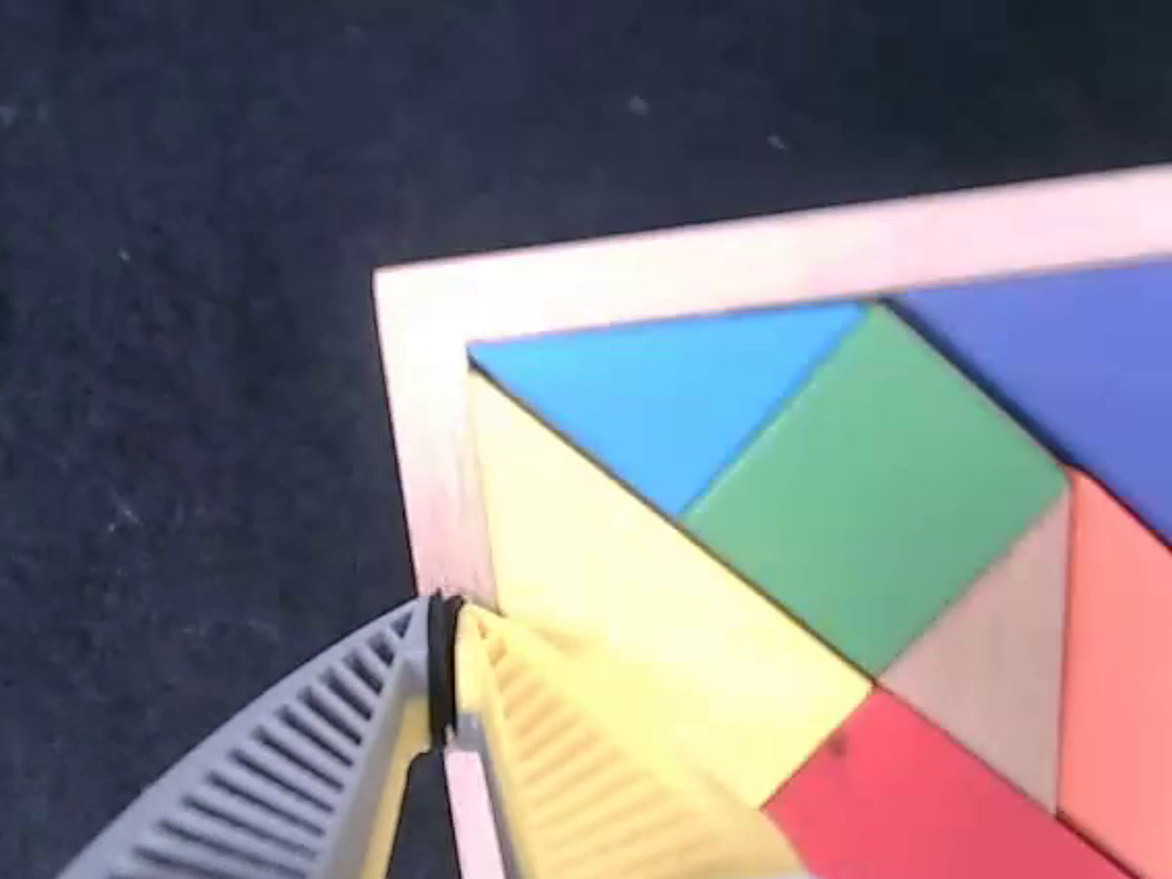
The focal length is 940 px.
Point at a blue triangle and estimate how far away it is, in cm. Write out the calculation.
Pixel: (664, 398)
Opposite edges: (664, 321), (683, 510)
Size in pixels = √((683 - 664)² + (510 - 321)²) = 190 px
Physical size ≈ 2.4 cm
Depth = focal length × physical size / size in pixels = 940 × 2.4 / 190 = 11.9 cm
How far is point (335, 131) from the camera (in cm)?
11.4
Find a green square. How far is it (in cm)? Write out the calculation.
Pixel: (889, 485)
Opposite edges: (782, 603), (976, 389)
Size in pixels = √((976 - 782)² + (603 - 389)²) = 289 px
Physical size ≈ 3.5 cm
Depth = focal length × physical size / size in pixels = 940 × 3.5 / 289 = 11.4 cm
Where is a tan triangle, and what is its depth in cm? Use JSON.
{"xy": [980, 673], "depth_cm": 12.3}
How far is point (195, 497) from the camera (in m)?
0.12
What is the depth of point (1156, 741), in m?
0.12
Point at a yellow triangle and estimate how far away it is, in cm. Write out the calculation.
Pixel: (590, 567)
Opposite edges: (483, 487), (816, 746)
Size in pixels = √((816 - 483)² + (746 - 487)²) = 422 px
Physical size ≈ 5.5 cm
Depth = focal length × physical size / size in pixels = 940 × 5.5 / 422 = 12.3 cm
